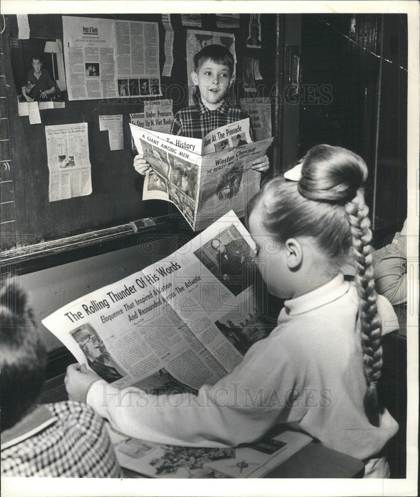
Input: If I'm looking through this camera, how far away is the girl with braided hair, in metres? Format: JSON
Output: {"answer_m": 1.60}
